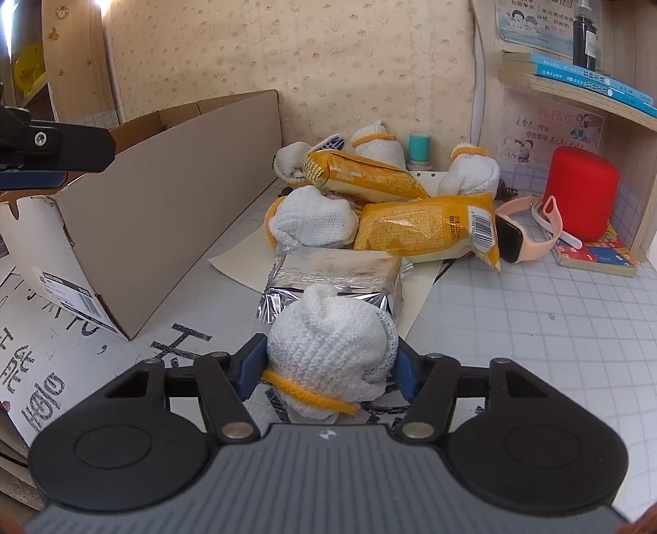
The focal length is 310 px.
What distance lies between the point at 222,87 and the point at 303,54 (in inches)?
5.09

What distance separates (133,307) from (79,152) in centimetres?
14.5

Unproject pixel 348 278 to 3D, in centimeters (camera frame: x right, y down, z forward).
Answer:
(1.1, 0.6, 18.1)

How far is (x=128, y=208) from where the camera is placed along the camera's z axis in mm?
170

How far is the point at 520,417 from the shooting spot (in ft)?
0.176

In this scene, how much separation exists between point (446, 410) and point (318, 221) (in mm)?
175

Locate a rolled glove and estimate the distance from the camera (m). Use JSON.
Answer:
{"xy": [329, 348], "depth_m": 0.106}

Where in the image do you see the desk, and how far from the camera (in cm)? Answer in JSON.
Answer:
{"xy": [533, 329], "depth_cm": 16.9}

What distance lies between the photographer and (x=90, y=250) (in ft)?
0.472

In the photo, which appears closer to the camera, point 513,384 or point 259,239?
point 513,384

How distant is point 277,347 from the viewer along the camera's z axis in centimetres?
11.4

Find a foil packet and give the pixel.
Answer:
[332,279]

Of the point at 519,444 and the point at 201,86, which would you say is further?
the point at 201,86

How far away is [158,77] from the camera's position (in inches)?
14.14

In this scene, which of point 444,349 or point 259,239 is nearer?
point 444,349

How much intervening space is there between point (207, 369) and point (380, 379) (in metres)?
0.066

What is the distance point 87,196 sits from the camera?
13.4 cm

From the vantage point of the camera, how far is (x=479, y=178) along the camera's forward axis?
23.1 centimetres

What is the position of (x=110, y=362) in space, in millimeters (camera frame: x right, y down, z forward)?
(-154, 65, 167)

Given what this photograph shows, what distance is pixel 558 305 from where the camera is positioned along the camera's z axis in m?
0.181
